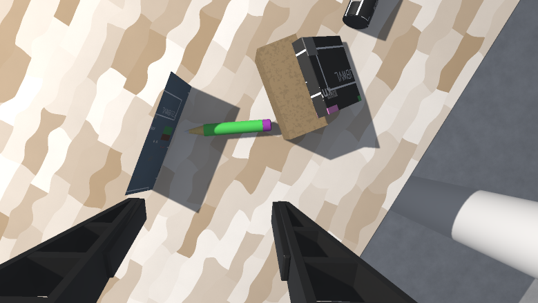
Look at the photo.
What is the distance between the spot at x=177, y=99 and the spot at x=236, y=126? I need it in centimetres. about 6.3 cm
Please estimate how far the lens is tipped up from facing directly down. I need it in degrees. about 6 deg
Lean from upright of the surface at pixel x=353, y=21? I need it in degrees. about 0 deg
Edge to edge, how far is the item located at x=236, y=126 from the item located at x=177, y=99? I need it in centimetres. about 1.1 cm
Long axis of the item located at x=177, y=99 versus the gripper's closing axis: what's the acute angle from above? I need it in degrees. about 70 deg
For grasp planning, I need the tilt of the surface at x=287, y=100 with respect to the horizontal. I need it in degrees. about 0 deg
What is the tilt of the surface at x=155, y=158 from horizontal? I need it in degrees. about 79 deg
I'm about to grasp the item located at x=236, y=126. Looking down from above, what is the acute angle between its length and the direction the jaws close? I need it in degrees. about 6 deg
